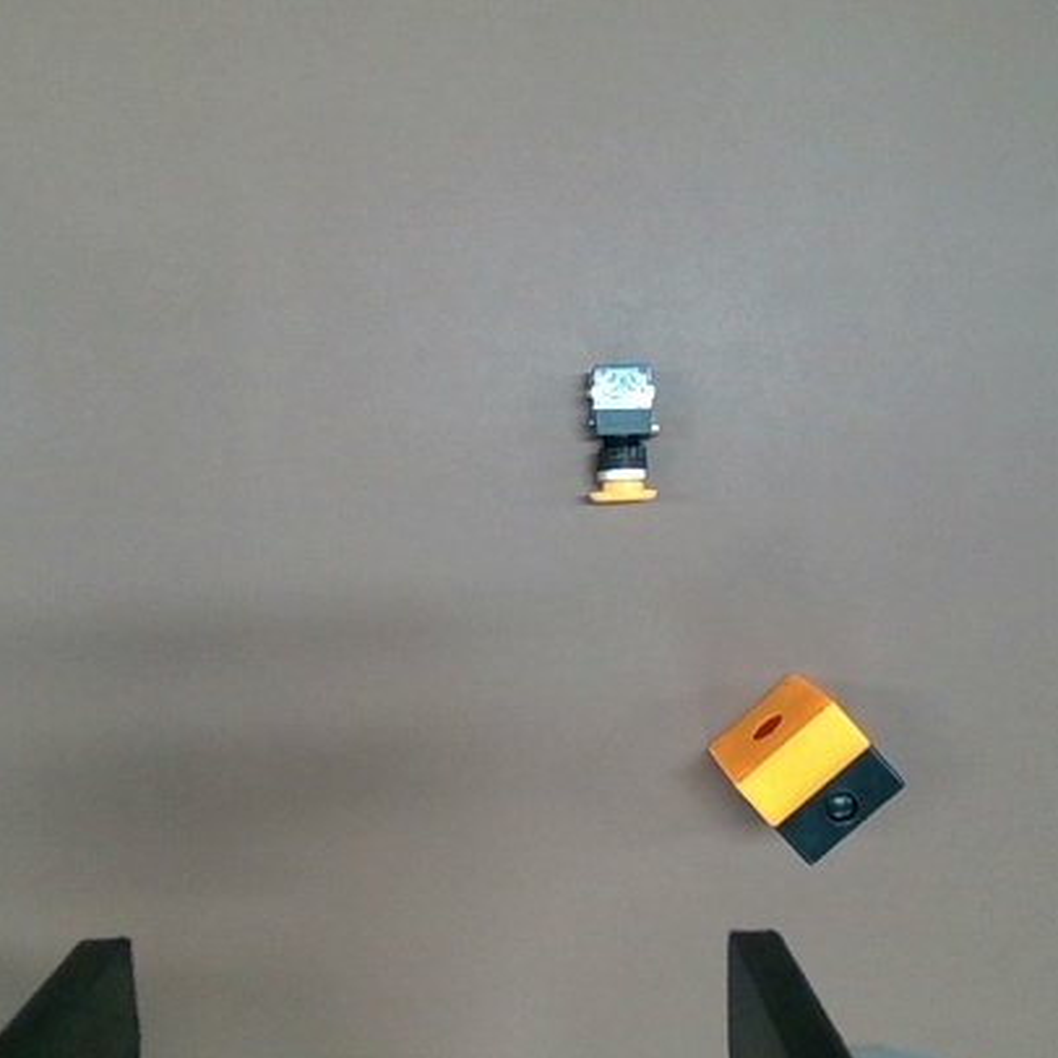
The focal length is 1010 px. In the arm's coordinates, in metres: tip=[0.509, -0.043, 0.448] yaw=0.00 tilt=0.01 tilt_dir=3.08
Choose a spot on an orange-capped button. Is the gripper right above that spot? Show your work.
Orange-capped button: pixel (624, 431)
Where the gripper would land: (483, 598)
Offset right in the picture ≈ 0.081 m
Offset up in the picture ≈ 0.098 m
Picture right, in the arm's axes = (cos(yaw), sin(yaw)) = (cos(0.00), sin(0.00)) = (1.000, 0.000)
Picture up, in the arm's axes = (-sin(yaw), cos(yaw)) = (0.000, 1.000)
Move = offset right · picture right + offset up · picture up = 0.081 · (1.000, 0.000) + 0.098 · (0.000, 1.000) = (0.081, 0.098) m
Goal = tip + move = (0.509, -0.043) + (0.081, 0.098) = (0.590, 0.055) m
Length of the move = √(0.081² + 0.098²) = 0.127 m
Lined up (within 0.02 m)? 0.127 ≥ 0.02, so no
